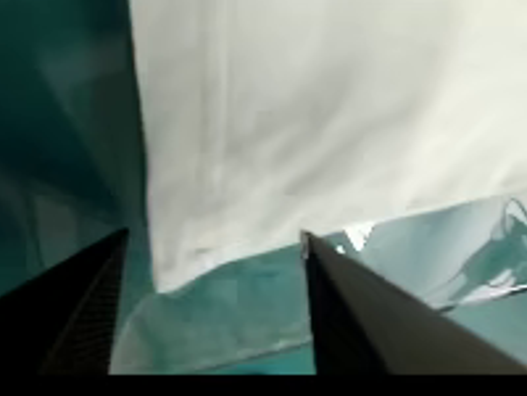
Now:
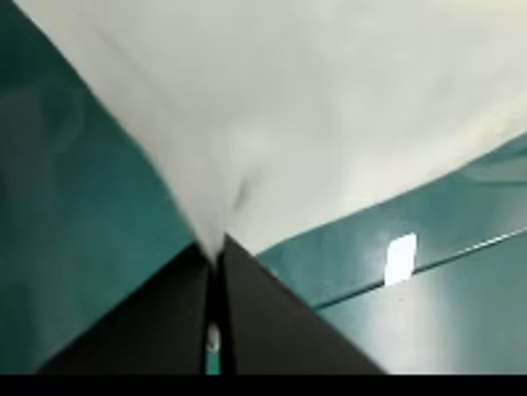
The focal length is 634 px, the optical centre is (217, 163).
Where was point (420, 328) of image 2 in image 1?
out of view
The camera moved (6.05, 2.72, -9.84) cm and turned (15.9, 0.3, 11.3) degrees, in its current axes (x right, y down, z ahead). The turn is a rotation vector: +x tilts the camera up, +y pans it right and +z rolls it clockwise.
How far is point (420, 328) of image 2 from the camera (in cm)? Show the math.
Match in image 1: out of view, so can't triangulate
Depth by eye ≈ 41.0 cm
